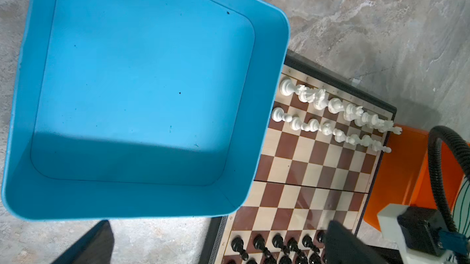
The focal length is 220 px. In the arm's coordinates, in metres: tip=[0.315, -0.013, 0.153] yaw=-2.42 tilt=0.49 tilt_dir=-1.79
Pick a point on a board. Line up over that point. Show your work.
Board: pixel (313, 179)
Going straight down, the gripper lands at: (158, 132)
Offset right in the image ≈ 0.210 m
Offset up in the image ≈ -0.087 m
Image right, in the arm's axes = (cos(yaw), sin(yaw)) = (cos(-2.42), sin(-2.42)) = (-0.751, -0.661)
Image up, in the arm's axes = (-sin(yaw), cos(yaw)) = (0.661, -0.751)
Move = offset right · image right + offset up · image up = 0.210 · (-0.751, -0.661) + (-0.087) · (0.661, -0.751) = (-0.215, -0.073) m
Goal = tip + move = (0.315, -0.013) + (-0.215, -0.073) = (0.100, -0.086) m
Length of the move = √((-0.215)² + (-0.073)²) = 0.227 m
Lined up already (within 0.02 m)? 0.227 ≥ 0.02, so no
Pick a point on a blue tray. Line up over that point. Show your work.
Blue tray: pixel (151, 56)
Going straight down, the gripper lands at: (158, 132)
Offset right in the image ≈ -0.003 m
Offset up in the image ≈ 0.071 m
Image right, in the arm's axes = (cos(yaw), sin(yaw)) = (cos(-2.42), sin(-2.42)) = (-0.751, -0.661)
Image up, in the arm's axes = (-sin(yaw), cos(yaw)) = (0.661, -0.751)
Move = offset right · image right + offset up · image up = -0.003 · (-0.751, -0.661) + 0.071 · (0.661, -0.751) = (0.049, -0.051) m
Goal = tip + move = (0.315, -0.013) + (0.049, -0.051) = (0.364, -0.064) m
Length of the move = √(0.049² + (-0.051)²) = 0.071 m
Lined up already (within 0.02 m)? 0.071 ≥ 0.02, so no
